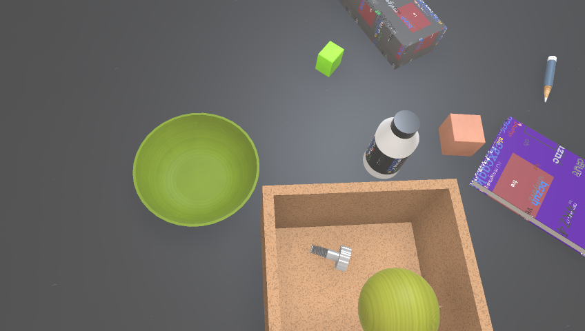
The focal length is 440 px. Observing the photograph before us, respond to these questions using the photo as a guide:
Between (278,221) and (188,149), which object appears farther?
(188,149)

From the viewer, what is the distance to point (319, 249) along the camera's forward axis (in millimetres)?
511

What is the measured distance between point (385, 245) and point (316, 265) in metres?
0.09

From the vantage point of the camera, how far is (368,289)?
0.42 meters

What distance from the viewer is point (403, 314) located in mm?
388

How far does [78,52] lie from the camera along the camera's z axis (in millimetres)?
620

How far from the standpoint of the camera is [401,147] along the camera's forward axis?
505 mm

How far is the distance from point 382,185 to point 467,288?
0.12 metres

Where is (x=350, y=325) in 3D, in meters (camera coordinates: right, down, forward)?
(0.066, 0.181, 0.496)

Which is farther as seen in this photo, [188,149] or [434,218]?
[188,149]

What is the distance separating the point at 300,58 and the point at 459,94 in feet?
0.79

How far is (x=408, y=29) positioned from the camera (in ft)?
2.04

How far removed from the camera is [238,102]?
608 mm

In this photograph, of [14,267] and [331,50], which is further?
[331,50]

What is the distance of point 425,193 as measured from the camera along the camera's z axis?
0.46 meters

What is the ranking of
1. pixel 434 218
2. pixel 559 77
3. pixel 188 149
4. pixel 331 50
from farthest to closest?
pixel 559 77
pixel 331 50
pixel 188 149
pixel 434 218

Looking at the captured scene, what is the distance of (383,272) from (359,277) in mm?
99

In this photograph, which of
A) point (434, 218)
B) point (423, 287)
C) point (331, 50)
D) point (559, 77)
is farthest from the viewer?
point (559, 77)

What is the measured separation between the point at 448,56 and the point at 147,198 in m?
0.49

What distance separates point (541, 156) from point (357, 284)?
12.33 inches

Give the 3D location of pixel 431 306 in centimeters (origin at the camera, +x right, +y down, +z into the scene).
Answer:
(12.6, 12.8, 39.7)

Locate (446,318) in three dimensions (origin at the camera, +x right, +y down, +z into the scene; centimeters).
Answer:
(16.2, 16.1, 46.1)

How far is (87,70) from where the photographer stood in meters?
0.61
